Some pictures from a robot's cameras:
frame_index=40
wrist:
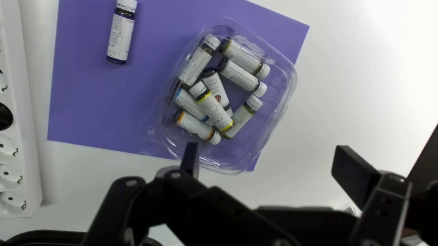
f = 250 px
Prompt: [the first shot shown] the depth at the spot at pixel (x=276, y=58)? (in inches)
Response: 15.3 inches

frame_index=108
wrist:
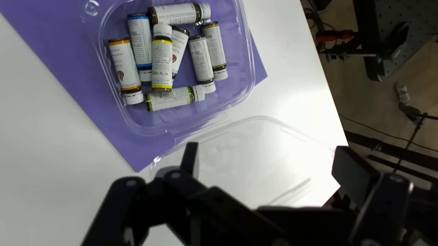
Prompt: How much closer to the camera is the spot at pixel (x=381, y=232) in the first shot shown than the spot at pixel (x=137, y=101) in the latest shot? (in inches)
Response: 9.5 inches

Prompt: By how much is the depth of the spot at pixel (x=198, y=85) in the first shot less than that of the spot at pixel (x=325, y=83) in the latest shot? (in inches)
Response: 6.3 inches

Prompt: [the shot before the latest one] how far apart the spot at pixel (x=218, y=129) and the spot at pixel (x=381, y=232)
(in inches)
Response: 12.9 inches

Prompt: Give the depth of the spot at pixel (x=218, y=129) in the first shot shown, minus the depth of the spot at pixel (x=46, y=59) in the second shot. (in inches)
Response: 4.6 inches

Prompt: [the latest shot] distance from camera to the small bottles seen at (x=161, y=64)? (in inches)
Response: 11.7 inches

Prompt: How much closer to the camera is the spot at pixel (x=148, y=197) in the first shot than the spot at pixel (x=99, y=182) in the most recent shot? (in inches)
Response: 9.2 inches

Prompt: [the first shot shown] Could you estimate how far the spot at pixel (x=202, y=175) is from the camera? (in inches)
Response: 17.4 inches

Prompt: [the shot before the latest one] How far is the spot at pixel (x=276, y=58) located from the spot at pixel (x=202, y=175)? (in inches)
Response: 9.1 inches

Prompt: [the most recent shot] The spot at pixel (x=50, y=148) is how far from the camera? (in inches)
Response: 12.0 inches

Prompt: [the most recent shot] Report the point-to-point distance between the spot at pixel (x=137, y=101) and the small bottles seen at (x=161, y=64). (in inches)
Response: 2.2 inches

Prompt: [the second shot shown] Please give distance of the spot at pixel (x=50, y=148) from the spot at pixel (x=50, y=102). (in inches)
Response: 2.2 inches

